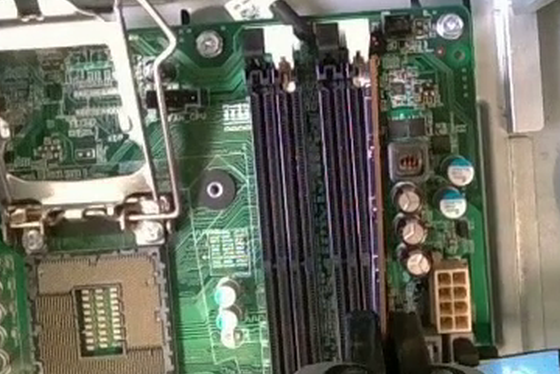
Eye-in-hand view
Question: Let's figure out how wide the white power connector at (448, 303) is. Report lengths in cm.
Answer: roughly 1.2 centimetres

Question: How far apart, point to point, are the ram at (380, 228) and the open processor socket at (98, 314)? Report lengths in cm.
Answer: roughly 8.9 centimetres

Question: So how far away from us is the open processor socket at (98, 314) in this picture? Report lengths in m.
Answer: roughly 0.185 metres

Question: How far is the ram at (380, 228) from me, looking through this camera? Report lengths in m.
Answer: roughly 0.175 metres

